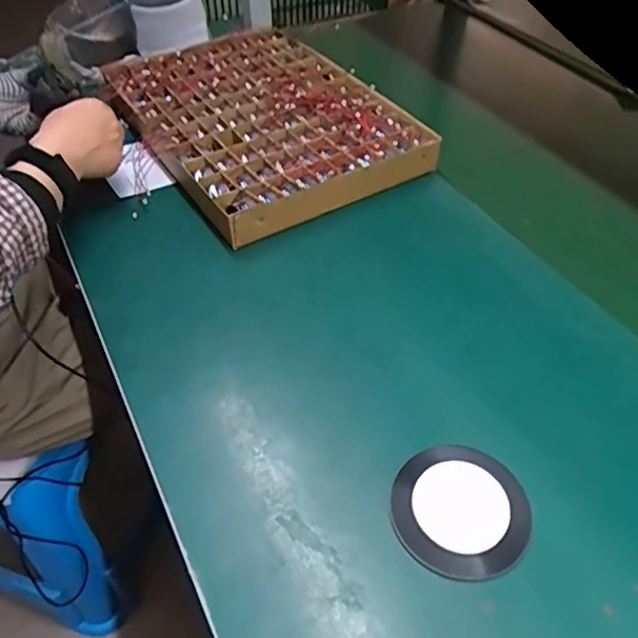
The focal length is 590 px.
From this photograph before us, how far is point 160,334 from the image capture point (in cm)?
57.1

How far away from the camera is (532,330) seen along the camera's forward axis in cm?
57.7

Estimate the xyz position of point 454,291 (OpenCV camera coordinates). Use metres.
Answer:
(0.137, -0.028, 0.599)

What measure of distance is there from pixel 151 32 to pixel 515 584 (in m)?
0.93

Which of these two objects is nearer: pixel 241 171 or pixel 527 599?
pixel 527 599

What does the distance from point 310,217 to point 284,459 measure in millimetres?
299

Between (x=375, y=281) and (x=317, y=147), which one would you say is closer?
(x=375, y=281)

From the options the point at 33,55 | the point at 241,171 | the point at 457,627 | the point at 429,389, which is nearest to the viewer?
the point at 457,627

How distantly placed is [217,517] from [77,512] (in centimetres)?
52.0

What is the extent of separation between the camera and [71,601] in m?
0.99

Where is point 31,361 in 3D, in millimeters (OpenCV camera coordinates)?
(-352, 52, 720)

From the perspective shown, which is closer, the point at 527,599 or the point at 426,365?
the point at 527,599

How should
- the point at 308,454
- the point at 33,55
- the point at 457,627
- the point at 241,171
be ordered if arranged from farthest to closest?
the point at 33,55 > the point at 241,171 > the point at 308,454 > the point at 457,627

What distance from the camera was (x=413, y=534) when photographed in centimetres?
42.5

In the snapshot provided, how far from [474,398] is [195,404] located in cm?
24.7

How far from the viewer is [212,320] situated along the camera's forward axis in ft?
1.88

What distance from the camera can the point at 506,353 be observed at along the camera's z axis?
0.56 m

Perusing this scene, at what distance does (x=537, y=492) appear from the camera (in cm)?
47.1

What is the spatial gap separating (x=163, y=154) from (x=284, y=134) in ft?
0.50

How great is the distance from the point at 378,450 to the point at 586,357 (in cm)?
23.3

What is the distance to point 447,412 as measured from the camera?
0.51m

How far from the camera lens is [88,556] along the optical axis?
92.9 cm

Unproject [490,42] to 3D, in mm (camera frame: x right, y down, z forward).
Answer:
(352, -568, 1212)
